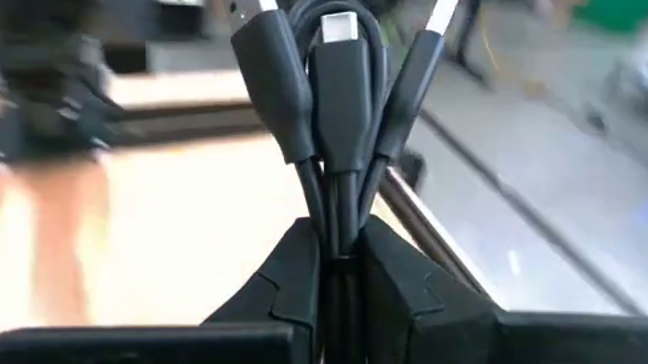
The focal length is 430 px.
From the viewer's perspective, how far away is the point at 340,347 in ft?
0.293

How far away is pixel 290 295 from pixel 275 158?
0.474 metres

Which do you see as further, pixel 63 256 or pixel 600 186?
pixel 600 186

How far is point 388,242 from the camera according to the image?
8.9 cm

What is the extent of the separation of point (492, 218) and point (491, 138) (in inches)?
25.67

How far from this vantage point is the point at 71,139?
460 mm

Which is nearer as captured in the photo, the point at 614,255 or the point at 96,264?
the point at 96,264

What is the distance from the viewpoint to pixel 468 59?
3.078 m

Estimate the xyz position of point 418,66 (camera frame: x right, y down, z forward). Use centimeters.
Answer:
(2.3, -2.8, 10.6)

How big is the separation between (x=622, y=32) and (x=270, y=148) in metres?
4.473

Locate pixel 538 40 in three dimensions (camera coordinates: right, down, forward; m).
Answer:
(1.783, -1.187, 3.666)

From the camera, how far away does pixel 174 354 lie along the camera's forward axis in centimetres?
3.4

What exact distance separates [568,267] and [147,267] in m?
1.736

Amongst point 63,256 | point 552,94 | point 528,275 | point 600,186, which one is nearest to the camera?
point 63,256

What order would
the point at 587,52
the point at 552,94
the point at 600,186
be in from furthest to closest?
the point at 587,52, the point at 552,94, the point at 600,186

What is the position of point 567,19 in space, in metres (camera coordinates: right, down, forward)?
(2.274, -1.531, 4.112)

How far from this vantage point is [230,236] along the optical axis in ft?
1.401

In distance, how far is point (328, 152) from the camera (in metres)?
0.095

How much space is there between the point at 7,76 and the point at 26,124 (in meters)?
0.054

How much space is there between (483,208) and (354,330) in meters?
1.915

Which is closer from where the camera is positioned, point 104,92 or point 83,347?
point 83,347

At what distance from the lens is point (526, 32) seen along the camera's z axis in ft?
12.350

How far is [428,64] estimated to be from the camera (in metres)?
0.106
